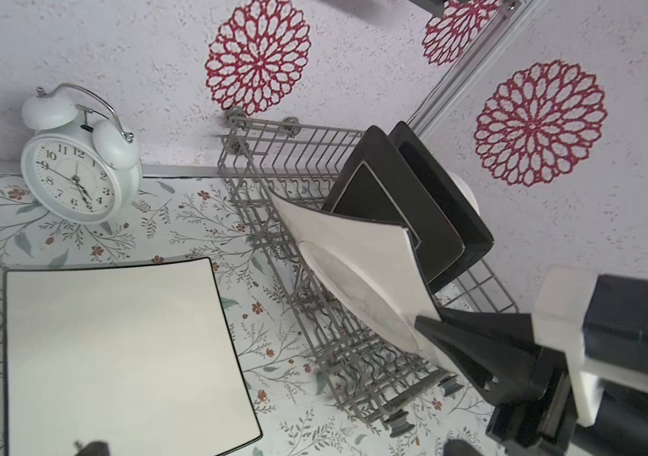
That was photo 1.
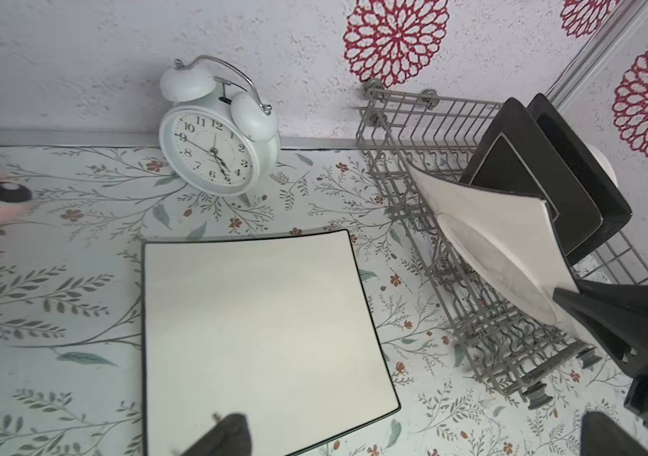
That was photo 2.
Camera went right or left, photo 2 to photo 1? right
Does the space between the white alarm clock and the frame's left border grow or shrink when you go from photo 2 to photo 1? shrink
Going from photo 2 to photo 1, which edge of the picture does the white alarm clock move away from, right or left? right
